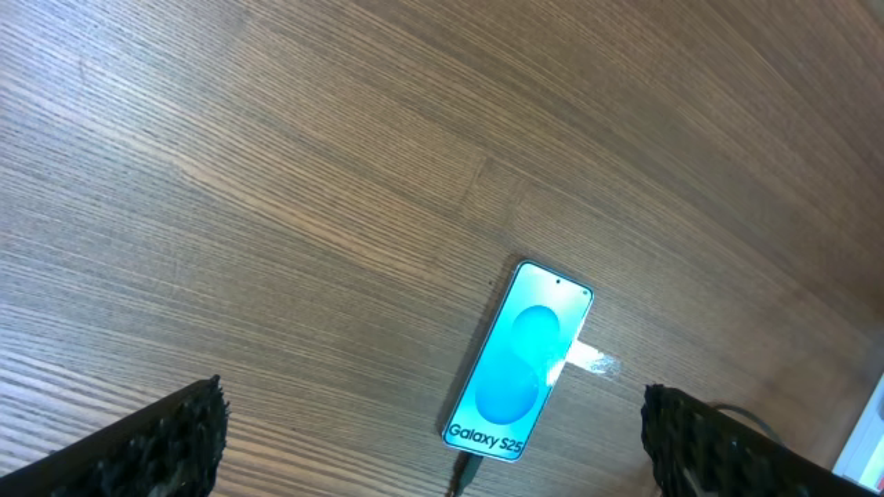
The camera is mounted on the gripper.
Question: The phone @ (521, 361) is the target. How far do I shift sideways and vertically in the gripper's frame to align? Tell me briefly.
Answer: Go 5.8cm to the right and 14.7cm down.

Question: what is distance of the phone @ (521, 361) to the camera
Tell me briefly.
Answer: Roughly 33.1cm.

